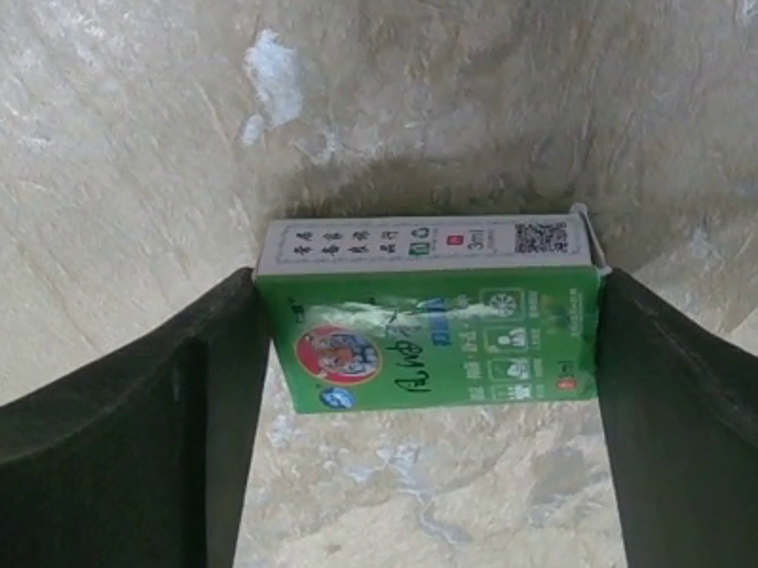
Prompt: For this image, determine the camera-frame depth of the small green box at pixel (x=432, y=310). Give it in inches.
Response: The depth is 5.3 inches.

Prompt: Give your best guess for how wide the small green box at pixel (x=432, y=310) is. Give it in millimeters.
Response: I'd put it at 33 millimeters.

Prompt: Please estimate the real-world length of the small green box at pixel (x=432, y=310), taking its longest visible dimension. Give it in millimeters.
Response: Maybe 53 millimeters.

